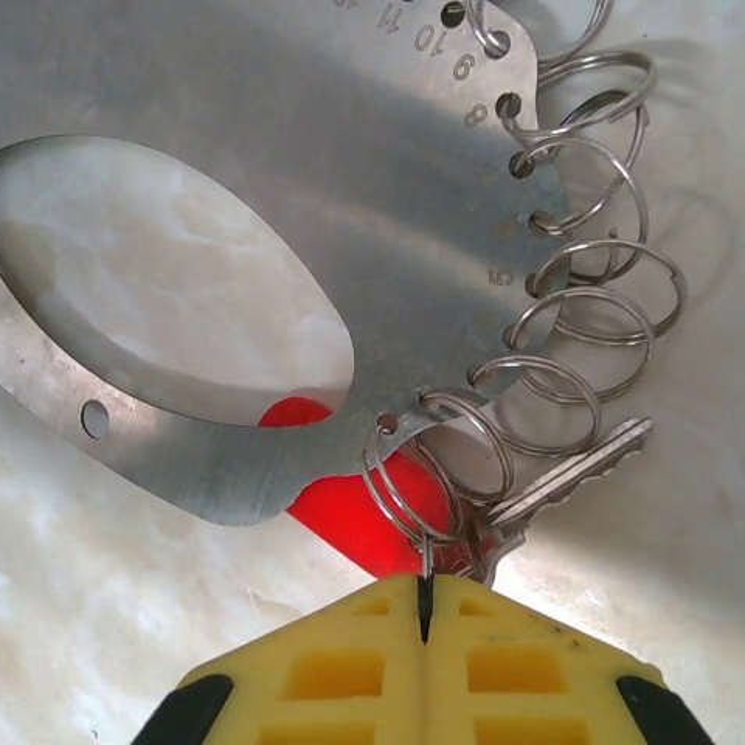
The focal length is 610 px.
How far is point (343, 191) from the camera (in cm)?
11.2
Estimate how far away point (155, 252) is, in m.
0.136
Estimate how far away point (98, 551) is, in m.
0.158
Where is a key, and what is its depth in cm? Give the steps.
Location: (626, 441)
Edges: (494, 525), (652, 425)
Apparent size = √((652 − 494)² + (525 − 425)²) = 187 px
Physical size ≈ 3.2 cm
Distance from the camera = focal length × physical size / apparent size = 610 × 3.2 / 187 = 10.4 cm
